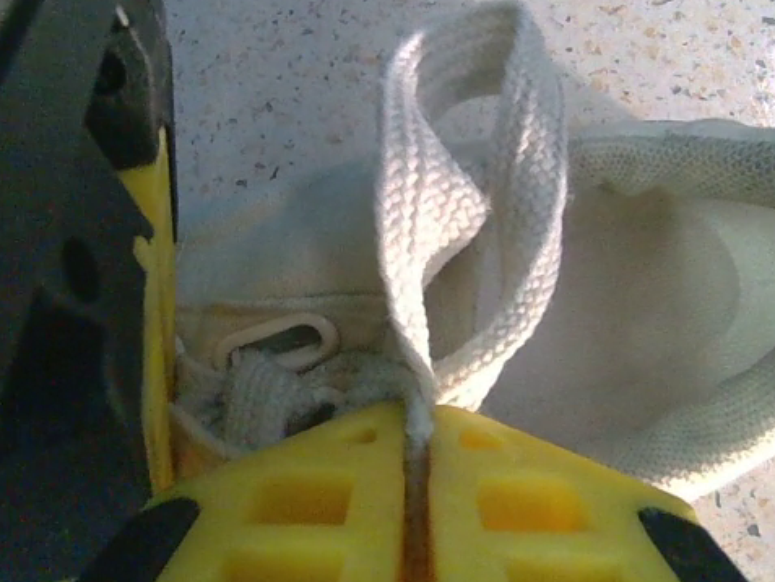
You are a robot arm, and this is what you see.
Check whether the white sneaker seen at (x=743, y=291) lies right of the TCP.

Yep

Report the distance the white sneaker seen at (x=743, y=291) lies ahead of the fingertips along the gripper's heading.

67 mm forward.

